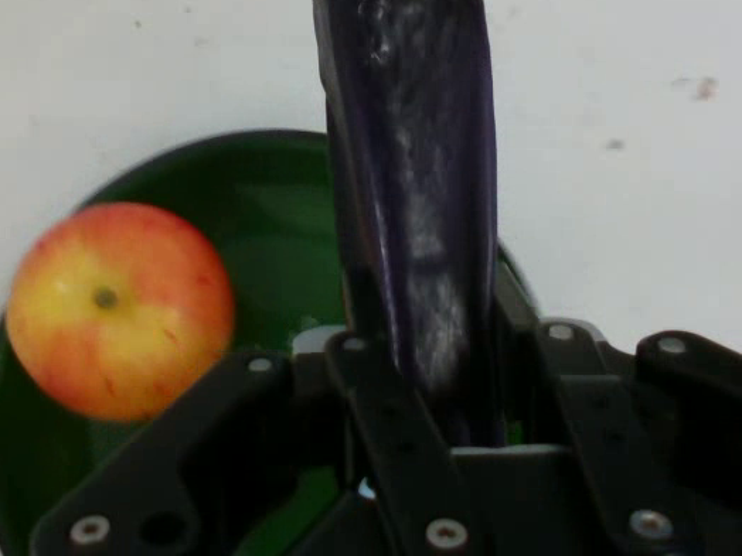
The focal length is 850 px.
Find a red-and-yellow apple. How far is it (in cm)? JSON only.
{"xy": [118, 309], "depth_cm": 30.3}
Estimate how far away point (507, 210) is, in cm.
37.2
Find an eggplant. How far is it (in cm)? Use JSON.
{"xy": [409, 161], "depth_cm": 17.3}
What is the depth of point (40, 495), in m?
0.340
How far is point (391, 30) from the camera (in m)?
0.171
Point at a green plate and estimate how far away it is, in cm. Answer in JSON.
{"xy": [259, 208], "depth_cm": 36.8}
